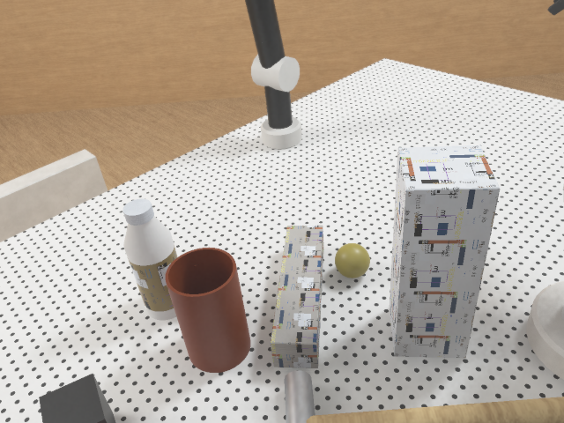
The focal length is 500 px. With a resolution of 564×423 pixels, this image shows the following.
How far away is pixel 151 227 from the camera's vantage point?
529 millimetres

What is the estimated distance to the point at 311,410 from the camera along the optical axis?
18.05 inches

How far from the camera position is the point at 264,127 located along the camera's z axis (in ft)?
2.937

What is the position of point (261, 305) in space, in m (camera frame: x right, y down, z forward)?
(-0.025, 0.112, 0.597)

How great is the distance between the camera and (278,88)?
2.721ft

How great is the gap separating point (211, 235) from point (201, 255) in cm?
19.9

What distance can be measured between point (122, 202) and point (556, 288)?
0.618 m

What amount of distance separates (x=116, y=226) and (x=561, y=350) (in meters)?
0.592

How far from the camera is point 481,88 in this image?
1.026 metres

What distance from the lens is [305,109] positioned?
1020mm

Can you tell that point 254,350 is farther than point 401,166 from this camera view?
Yes

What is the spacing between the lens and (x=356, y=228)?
0.697m

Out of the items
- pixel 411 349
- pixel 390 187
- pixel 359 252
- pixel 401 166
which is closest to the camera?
pixel 401 166

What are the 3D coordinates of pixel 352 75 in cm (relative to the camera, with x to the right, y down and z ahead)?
(16.1, -31.0, 114.4)

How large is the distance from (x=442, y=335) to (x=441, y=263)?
0.316 ft

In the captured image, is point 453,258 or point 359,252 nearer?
point 453,258

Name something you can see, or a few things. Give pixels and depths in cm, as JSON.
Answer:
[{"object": "box", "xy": [439, 248], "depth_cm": 43.1}, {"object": "ball", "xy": [352, 260], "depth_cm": 59.3}, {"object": "bottle", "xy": [150, 256], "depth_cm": 53.3}, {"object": "mug", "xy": [210, 312], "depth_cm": 47.2}]

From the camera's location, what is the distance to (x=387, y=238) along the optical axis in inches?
26.58
